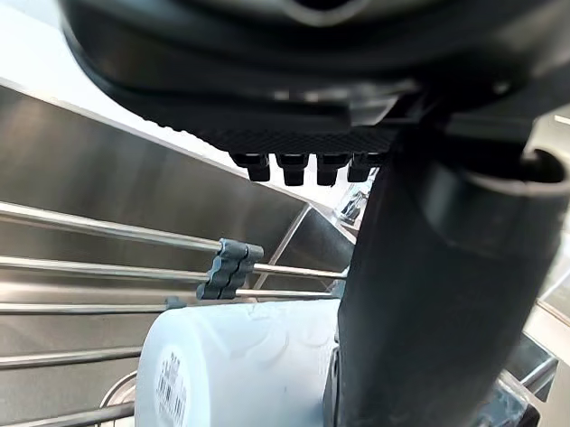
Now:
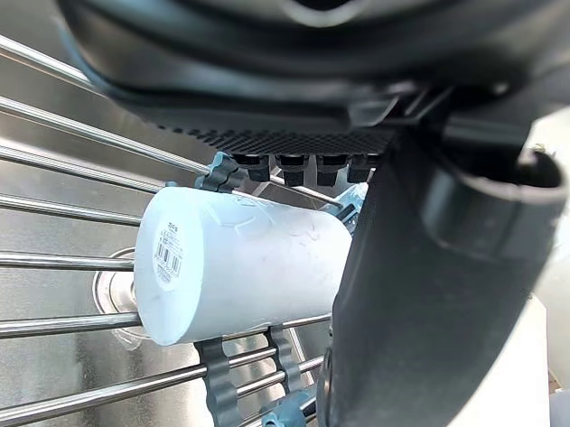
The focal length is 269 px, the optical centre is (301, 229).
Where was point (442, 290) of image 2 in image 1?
on the gripper
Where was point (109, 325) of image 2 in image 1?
out of view
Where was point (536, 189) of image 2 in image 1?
on the gripper
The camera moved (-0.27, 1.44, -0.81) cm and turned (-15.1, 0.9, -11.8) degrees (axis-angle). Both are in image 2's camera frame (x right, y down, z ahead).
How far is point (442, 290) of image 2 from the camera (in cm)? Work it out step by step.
Match in image 1: it moves with the camera, so can't triangulate
Estimated depth ≈ 4.9 cm
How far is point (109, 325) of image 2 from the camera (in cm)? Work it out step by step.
Match in image 1: out of view, so can't triangulate
Estimated depth ≈ 15.2 cm
